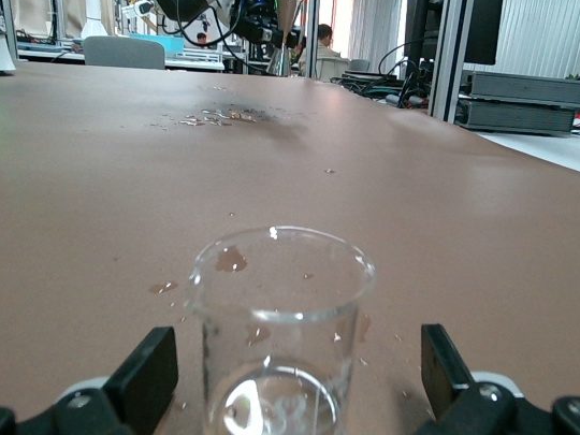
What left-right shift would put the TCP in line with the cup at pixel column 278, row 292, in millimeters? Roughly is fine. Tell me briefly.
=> Probably 14 mm to the left.
